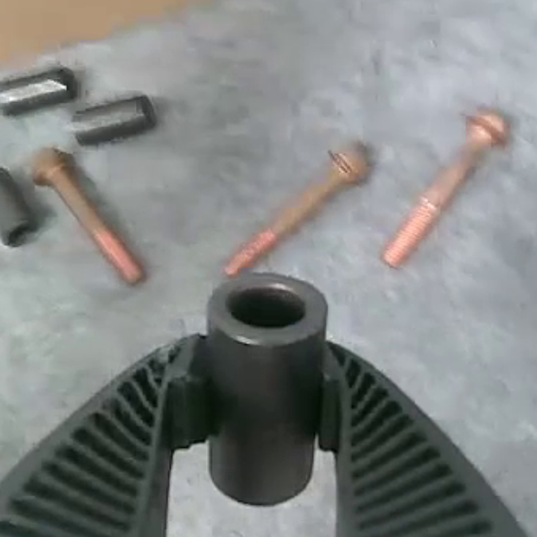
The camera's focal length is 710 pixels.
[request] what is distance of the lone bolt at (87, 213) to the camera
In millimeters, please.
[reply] The lone bolt at (87, 213) appears at a camera distance of 313 millimeters.
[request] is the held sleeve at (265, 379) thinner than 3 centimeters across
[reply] yep
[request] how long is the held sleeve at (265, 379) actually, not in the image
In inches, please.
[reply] The longest measurement of the held sleeve at (265, 379) is around 1.7 inches.
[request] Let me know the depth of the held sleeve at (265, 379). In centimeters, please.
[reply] From the viewpoint of this photo, the held sleeve at (265, 379) is 11.4 centimeters away.
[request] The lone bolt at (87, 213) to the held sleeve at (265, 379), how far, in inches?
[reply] As the crow flies, the lone bolt at (87, 213) to the held sleeve at (265, 379) is 8.7 inches.
